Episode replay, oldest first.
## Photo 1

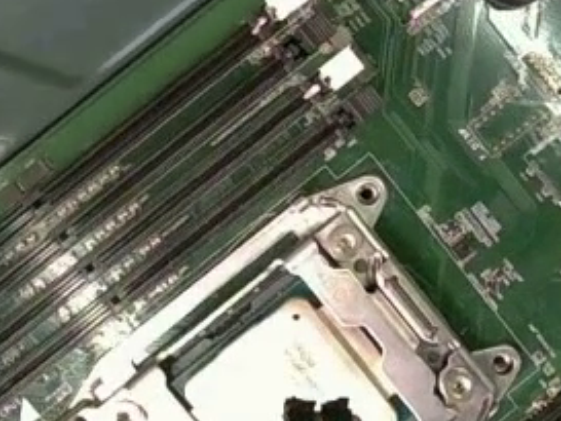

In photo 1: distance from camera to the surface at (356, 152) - 209 mm
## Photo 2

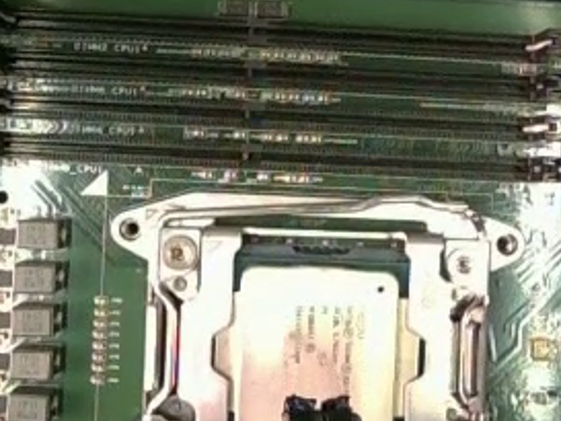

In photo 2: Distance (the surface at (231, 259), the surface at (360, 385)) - 44 mm
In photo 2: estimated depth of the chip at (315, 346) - 200 mm
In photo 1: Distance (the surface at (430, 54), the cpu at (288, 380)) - 90 mm
